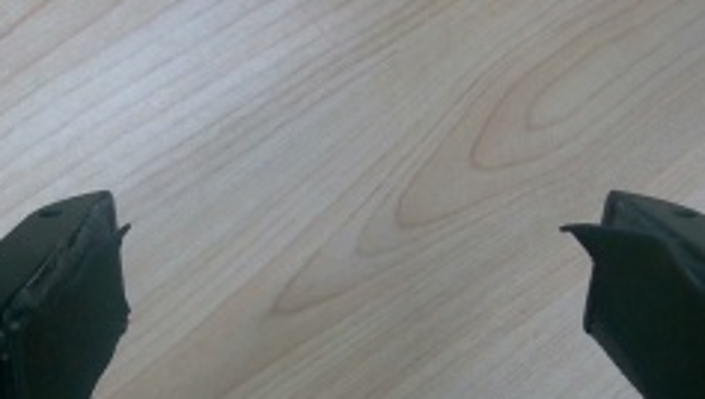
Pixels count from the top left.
Input: The surface at column 441, row 180 is less than 10 cm from camera, true?
Output: nope
Input: The surface at column 301, row 305 is less than 10 cm from camera, true?
Output: nope
Input: The surface at column 465, row 334 is less than 9 cm from camera, true?
Output: nope
Input: The surface at column 411, row 287 is less than 46 cm from camera, true?
Output: yep
Input: The surface at column 664, row 168 is less than 30 cm from camera, true?
Output: yep
Input: The surface at column 596, row 195 is less than 9 cm from camera, true?
Output: nope
Input: Along the viewing direction, how far away is the surface at column 123, row 66 (centimeters)?
Output: 21.1
Input: how far between the surface at column 301, row 305 and the surface at column 441, row 180
Report lengths in centimeters.
Output: 5.9
